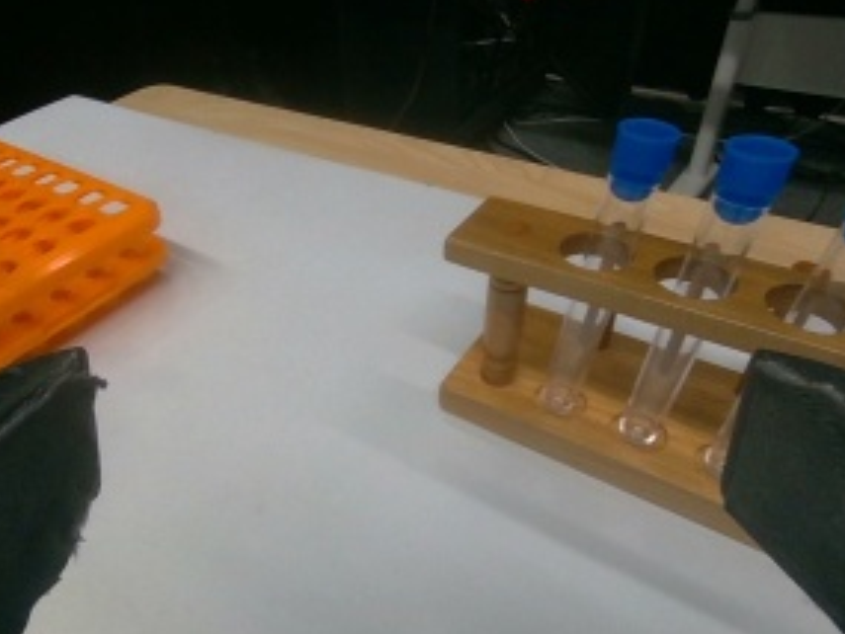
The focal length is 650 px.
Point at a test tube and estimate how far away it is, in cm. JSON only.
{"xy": [760, 155], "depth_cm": 16.3}
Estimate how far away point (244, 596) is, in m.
0.22
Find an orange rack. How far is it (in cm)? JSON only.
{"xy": [45, 235], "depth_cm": 32.3}
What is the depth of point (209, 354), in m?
0.31
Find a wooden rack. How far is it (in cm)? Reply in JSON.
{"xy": [508, 241], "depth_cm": 21.3}
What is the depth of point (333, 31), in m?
1.50
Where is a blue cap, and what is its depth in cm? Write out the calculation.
Location: (647, 137)
Edges: (625, 196), (653, 121)
Span in pixels = √((653 − 625)² + (196 − 121)²) = 80 px
True span ≈ 2.1 cm
Depth = focal length × true span ÷ span in pixels = 650 × 2.1 ÷ 80 = 17.1 cm
